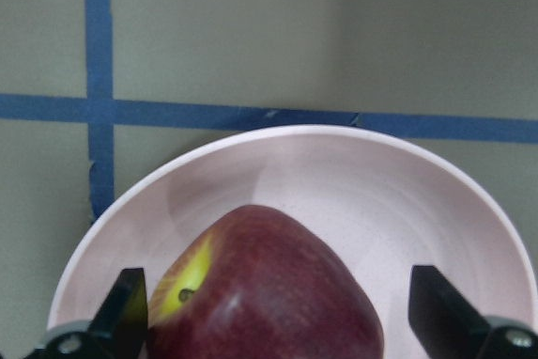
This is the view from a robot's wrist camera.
Which way, closer to the camera or farther from it, must the apple seen at (x=261, y=316) be carried to arrive at the wide pale pink plate seen at (x=392, y=208)? farther
If the wide pale pink plate seen at (x=392, y=208) were picked up and set down at the apple seen at (x=261, y=316), which way would it have moved across the image: left or right? left
For reaching the apple seen at (x=261, y=316), does the wide pale pink plate seen at (x=392, y=208) go up or down in the picture? down
